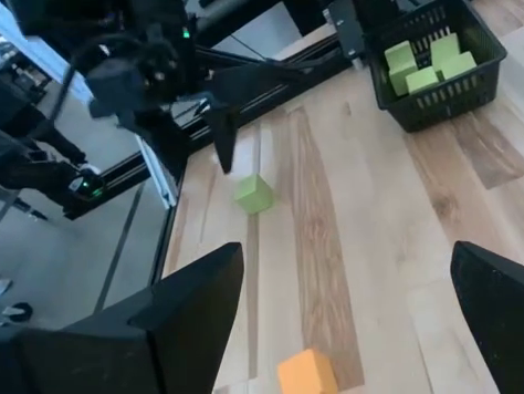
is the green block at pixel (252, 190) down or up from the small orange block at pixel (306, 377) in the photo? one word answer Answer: Up.
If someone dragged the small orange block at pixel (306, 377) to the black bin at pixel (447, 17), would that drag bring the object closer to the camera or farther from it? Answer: Farther.
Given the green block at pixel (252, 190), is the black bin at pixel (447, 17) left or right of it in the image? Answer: Right.
